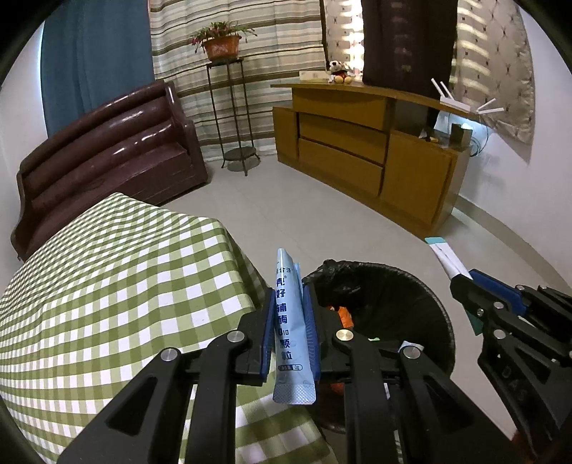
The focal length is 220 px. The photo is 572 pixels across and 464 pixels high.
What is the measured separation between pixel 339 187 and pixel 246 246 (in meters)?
0.699

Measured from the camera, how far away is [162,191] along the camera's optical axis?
1.402 m

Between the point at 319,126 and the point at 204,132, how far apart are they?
3.958 ft

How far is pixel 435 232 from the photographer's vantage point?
94.4 centimetres

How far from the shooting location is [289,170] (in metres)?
1.654

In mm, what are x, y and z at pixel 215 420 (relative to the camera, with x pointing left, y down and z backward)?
(19, 47, -40)

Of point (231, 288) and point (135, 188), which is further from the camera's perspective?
point (135, 188)

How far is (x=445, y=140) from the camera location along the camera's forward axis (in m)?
0.763

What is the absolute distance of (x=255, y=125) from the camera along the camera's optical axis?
67.78 inches

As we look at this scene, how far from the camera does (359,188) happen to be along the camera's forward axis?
1.197 m

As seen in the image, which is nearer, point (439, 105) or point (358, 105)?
point (439, 105)

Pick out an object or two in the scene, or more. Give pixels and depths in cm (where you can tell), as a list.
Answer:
- light blue sachet [290, 321]: 10.0 cm
- wooden cabinet [375, 154]: 96.9 cm
- metal plant stand [241, 153]: 157.9 cm
- green checked cloth [107, 286]: 18.0 cm
- dark brown sofa [107, 150]

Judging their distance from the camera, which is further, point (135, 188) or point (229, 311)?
point (135, 188)

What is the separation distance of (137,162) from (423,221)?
6.476 ft

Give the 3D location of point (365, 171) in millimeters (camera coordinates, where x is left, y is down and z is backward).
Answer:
(-408, -368, -1083)

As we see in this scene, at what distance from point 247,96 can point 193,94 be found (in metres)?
0.556

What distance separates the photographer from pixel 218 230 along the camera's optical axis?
24.0 centimetres

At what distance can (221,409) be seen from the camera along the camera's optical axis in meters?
0.044
